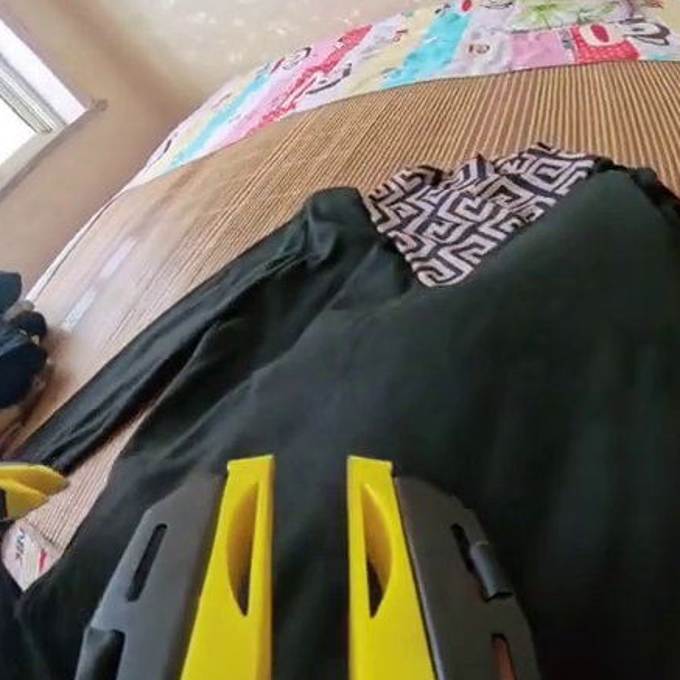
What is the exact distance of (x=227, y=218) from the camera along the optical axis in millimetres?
728

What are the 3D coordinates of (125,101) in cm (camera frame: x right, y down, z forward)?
(-101.3, -126.8, 195.3)

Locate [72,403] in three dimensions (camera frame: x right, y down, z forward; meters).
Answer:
(-0.384, 0.072, 0.555)

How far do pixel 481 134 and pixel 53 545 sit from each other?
740 millimetres

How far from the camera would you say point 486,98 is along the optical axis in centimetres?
67.1

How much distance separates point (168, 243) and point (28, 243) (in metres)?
1.368

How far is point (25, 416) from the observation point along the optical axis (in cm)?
61.9

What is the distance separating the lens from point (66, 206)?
1.776 m

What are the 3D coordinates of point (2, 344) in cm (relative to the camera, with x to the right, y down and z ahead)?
(-56.5, -3.0, 61.6)

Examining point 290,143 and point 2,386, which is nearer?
point 2,386

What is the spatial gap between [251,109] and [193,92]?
96.9cm

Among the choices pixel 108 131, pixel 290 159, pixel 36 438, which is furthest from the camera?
pixel 108 131

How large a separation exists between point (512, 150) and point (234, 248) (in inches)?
15.51

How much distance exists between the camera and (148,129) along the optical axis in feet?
6.707

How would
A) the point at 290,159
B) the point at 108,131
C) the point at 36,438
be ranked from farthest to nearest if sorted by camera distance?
the point at 108,131
the point at 290,159
the point at 36,438

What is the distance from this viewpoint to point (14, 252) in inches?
63.30

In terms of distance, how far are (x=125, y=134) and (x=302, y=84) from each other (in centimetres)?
120.3

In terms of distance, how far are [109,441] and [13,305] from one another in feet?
2.115

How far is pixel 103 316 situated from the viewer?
2.375 feet

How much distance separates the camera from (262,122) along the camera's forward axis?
1.126 meters

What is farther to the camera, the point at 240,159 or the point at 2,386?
the point at 240,159

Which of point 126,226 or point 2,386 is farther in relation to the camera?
point 126,226

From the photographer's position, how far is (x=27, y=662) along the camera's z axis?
1.252 feet
